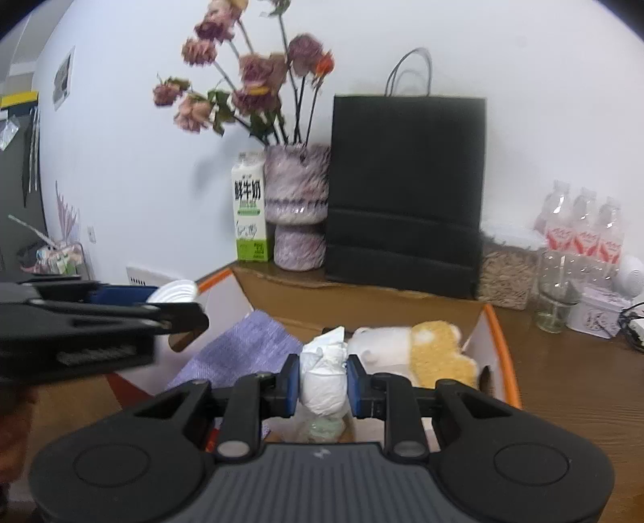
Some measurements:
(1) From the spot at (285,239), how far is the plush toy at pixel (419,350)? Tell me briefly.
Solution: About 0.373 m.
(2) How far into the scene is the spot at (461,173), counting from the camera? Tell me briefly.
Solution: Its depth is about 0.379 m.
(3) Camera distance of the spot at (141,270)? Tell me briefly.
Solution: About 1.041 m from the camera.
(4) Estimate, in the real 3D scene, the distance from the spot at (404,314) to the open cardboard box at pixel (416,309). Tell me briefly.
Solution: Approximately 0.015 m.
